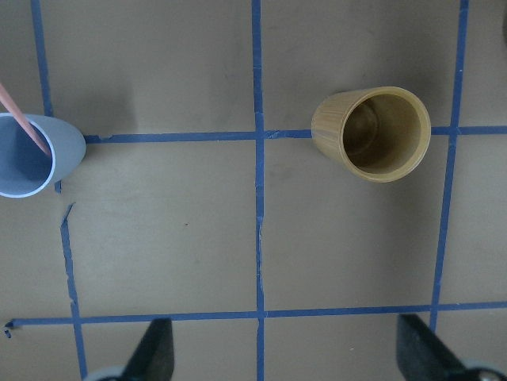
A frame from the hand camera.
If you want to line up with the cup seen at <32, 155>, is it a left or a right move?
left
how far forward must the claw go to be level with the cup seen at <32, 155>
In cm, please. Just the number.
26.1
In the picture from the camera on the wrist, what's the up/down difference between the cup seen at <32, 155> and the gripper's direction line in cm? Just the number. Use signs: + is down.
-6.9
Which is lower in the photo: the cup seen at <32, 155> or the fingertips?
the fingertips
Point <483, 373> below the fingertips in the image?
yes
